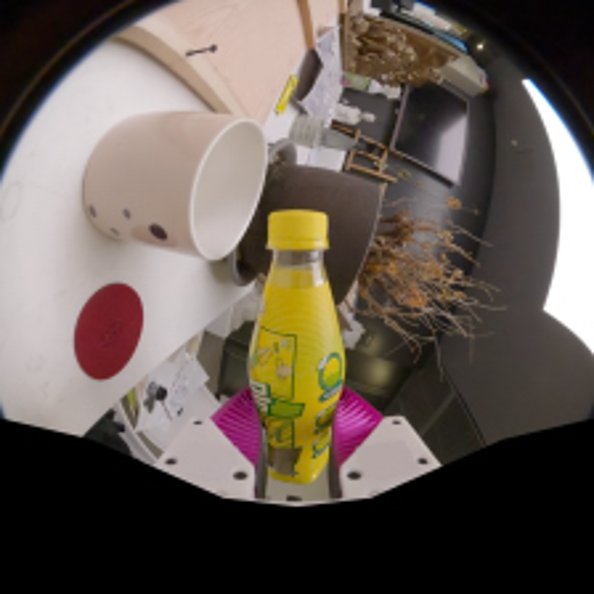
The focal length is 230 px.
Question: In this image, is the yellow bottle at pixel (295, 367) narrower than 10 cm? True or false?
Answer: true

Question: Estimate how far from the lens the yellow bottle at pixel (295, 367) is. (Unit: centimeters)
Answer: 10

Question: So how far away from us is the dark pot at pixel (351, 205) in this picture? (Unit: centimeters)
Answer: 29

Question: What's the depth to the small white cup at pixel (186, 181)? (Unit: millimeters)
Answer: 75

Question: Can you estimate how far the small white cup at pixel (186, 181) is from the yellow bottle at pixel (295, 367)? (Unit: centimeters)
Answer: 9

